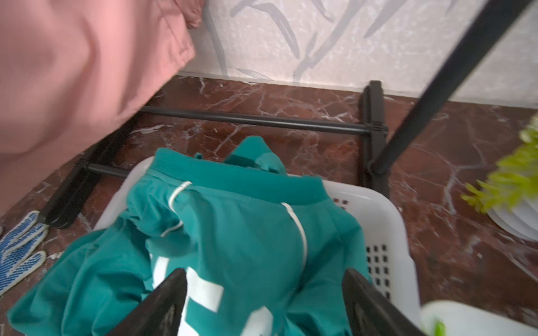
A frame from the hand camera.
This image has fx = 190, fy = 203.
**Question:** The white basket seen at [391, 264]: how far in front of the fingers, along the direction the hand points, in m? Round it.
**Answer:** 0.07

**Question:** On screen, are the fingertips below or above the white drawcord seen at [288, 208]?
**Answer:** below

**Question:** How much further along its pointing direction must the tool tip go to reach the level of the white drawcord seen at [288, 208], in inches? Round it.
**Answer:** 3

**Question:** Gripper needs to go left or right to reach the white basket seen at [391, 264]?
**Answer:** right

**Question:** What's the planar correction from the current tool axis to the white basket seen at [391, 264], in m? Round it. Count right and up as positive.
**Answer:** [0.13, -0.07]

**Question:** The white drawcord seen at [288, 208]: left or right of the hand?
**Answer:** right

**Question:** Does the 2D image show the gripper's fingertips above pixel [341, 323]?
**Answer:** yes

